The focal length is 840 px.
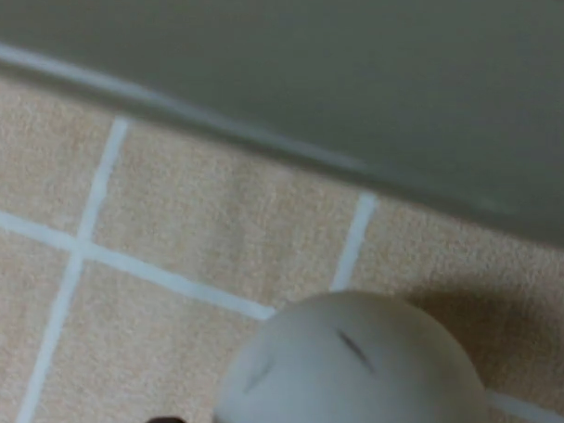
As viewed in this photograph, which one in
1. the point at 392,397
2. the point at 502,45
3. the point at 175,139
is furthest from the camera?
the point at 175,139

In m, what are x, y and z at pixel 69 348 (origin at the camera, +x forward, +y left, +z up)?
(0.154, 0.038, -0.025)

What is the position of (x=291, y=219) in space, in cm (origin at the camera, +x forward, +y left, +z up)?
(14.5, -0.2, -0.1)

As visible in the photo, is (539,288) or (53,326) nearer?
(539,288)

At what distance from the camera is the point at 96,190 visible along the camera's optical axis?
155mm

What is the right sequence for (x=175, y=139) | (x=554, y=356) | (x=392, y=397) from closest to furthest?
(x=392, y=397)
(x=554, y=356)
(x=175, y=139)

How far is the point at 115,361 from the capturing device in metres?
0.151

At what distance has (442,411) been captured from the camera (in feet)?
0.342

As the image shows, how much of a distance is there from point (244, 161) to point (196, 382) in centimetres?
3.9

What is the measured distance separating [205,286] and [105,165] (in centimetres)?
2.9

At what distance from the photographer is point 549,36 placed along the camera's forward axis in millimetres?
49

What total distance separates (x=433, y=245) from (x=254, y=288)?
3.2 cm

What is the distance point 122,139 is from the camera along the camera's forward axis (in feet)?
0.507

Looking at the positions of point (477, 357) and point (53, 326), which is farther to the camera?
point (53, 326)

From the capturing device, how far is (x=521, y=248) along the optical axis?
0.134m

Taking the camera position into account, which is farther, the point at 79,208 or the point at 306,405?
the point at 79,208

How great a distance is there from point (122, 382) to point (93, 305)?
0.015 meters

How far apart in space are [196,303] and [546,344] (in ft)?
0.197

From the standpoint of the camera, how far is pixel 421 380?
0.105 meters

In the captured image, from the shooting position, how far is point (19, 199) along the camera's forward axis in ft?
0.522

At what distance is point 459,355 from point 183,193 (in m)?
0.061

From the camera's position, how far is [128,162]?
154 millimetres

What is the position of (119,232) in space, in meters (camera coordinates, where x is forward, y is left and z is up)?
(0.153, 0.029, -0.004)
